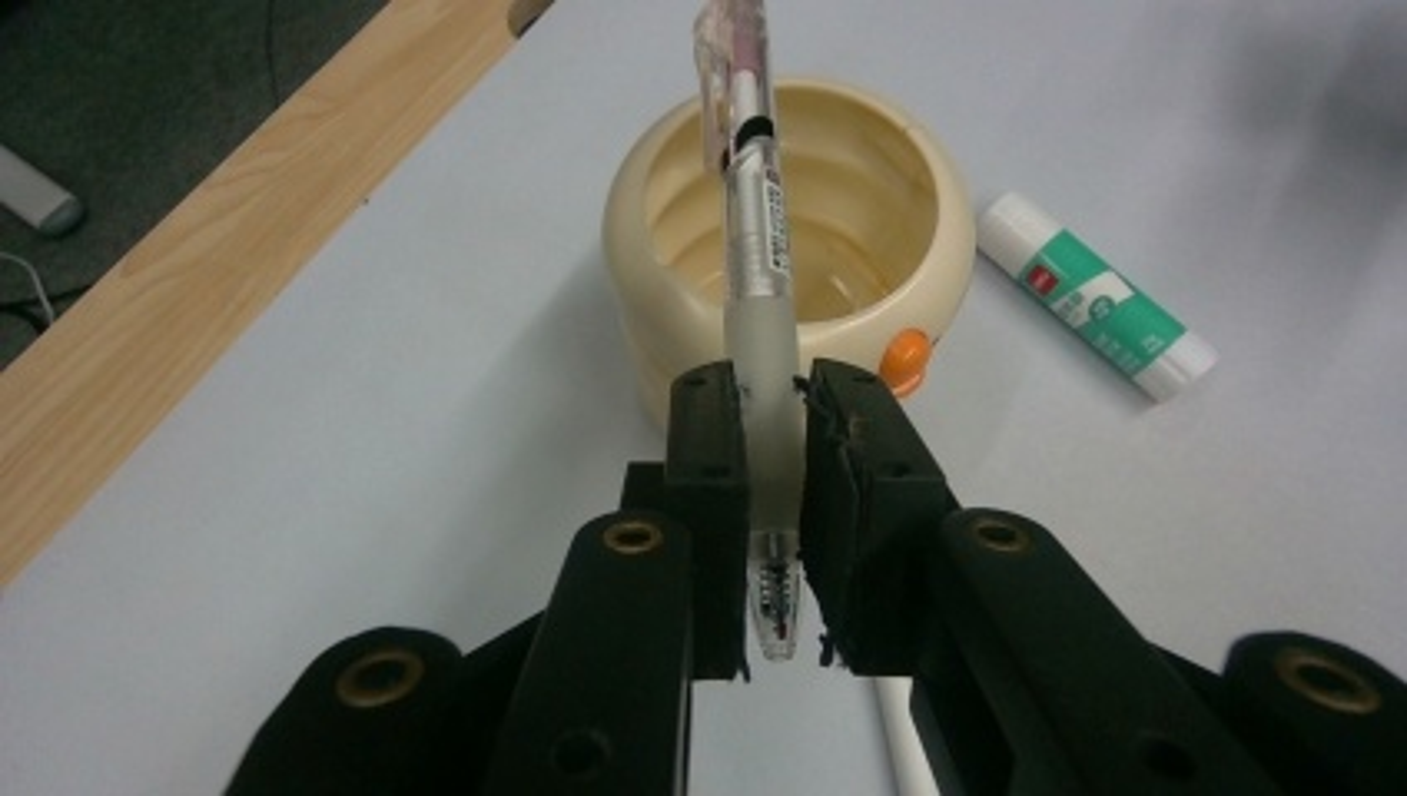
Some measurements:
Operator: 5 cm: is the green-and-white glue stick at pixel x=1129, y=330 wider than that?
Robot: no
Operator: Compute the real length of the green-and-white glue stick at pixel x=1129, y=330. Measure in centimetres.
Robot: about 9 cm
